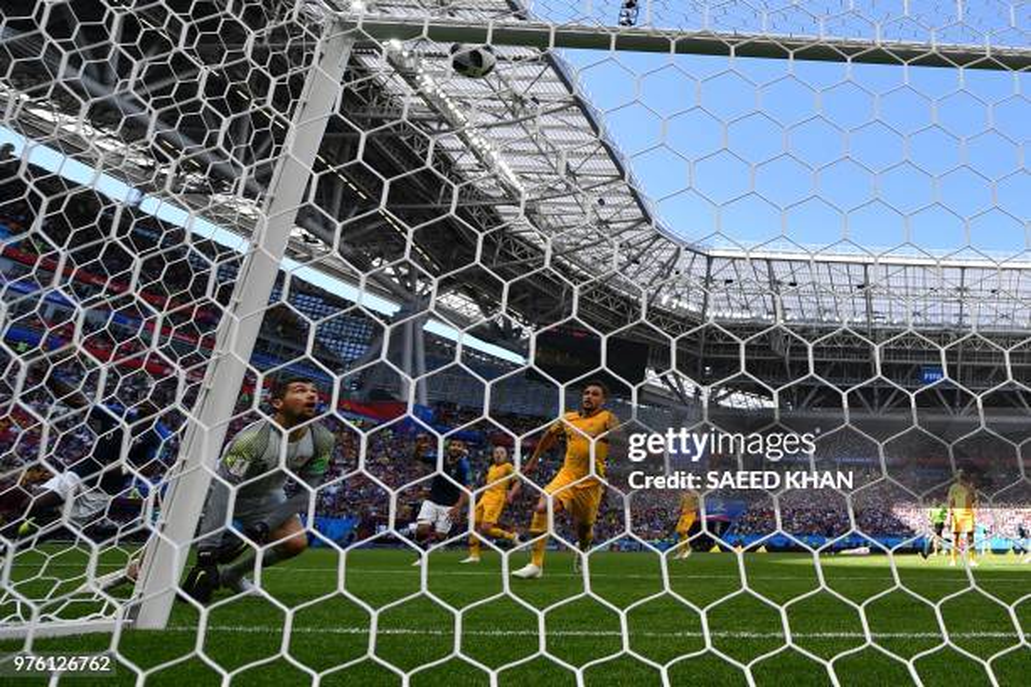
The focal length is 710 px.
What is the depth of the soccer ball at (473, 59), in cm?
213.5
